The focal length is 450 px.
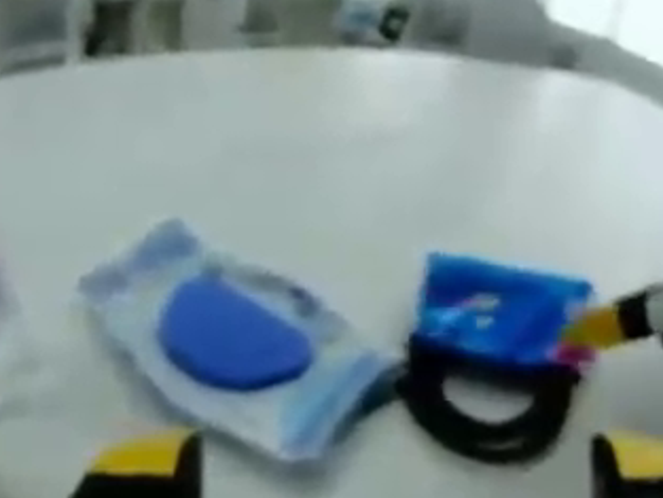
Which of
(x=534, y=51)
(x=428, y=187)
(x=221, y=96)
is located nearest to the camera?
(x=428, y=187)

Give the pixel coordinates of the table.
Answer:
[333,138]

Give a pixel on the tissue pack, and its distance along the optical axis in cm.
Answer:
(498,308), 28.3 cm

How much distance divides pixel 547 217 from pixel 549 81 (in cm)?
107.7

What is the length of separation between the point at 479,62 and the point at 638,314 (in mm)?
1324

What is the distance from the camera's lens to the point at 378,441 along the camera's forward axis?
0.23 meters

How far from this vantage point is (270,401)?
0.24m

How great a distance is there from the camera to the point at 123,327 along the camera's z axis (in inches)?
10.35

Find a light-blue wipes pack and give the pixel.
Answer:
[227,333]

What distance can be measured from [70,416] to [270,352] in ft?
0.43

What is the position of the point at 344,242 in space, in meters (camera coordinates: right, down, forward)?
(0.011, -0.006, 0.389)

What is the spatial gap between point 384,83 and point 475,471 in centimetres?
79.4

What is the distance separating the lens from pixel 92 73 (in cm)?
77.0

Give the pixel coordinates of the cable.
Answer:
[492,410]

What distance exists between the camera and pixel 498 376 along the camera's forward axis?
276 mm

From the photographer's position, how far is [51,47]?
5.981 feet

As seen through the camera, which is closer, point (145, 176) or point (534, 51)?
point (145, 176)

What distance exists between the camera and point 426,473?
0.22m

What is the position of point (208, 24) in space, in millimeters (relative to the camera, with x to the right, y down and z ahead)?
(-817, -1410, 2544)

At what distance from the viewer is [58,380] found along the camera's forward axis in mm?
236

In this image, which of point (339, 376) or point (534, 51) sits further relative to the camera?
point (534, 51)
